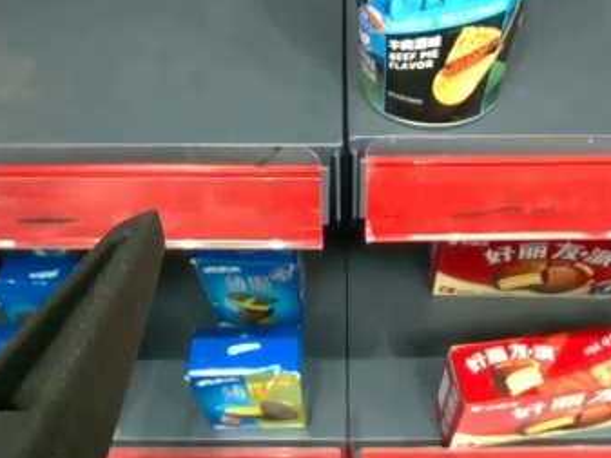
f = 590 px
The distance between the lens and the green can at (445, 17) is 21.2 centimetres.
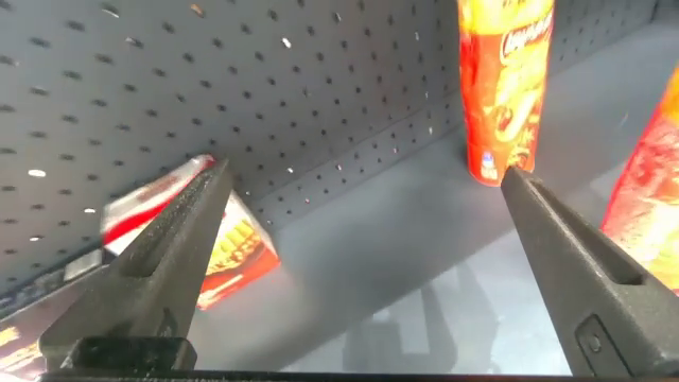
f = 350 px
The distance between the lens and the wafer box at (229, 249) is 33.4 centimetres.
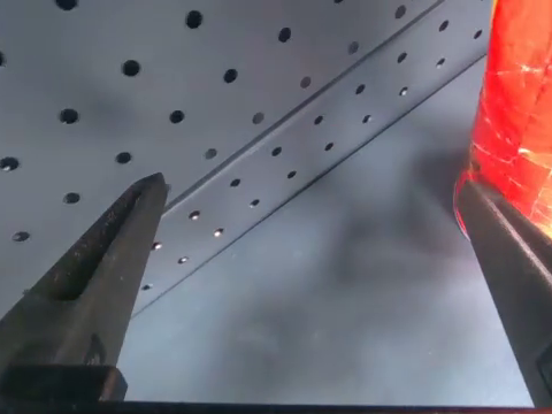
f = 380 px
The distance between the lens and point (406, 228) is 18.5 centimetres.
